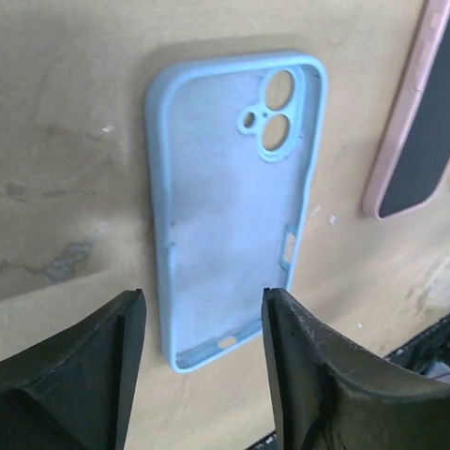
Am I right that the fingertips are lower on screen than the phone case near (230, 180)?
Yes
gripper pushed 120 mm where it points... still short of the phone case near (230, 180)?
No
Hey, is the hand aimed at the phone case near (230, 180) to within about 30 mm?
Yes
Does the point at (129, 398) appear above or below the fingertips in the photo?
Below
